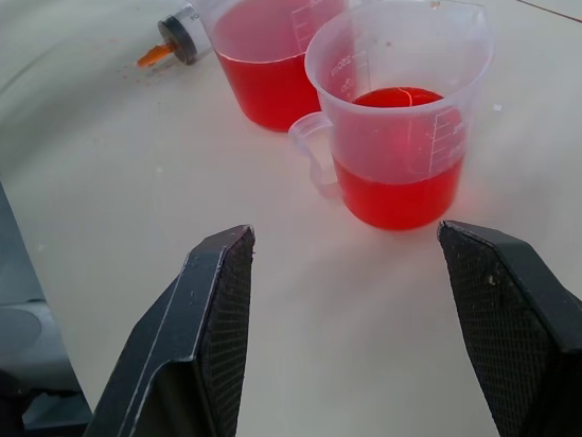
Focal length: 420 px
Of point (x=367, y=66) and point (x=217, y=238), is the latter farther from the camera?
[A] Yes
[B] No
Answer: B
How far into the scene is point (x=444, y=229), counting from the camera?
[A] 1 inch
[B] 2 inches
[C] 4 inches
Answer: C
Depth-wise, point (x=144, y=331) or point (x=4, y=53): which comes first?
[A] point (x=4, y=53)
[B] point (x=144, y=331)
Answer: B
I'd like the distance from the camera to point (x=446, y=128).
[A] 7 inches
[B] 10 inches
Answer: A
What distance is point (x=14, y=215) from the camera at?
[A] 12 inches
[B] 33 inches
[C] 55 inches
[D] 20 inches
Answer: A
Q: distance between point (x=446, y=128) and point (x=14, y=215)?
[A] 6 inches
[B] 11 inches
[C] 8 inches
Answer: B
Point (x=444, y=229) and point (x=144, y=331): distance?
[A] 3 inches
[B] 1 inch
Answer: A
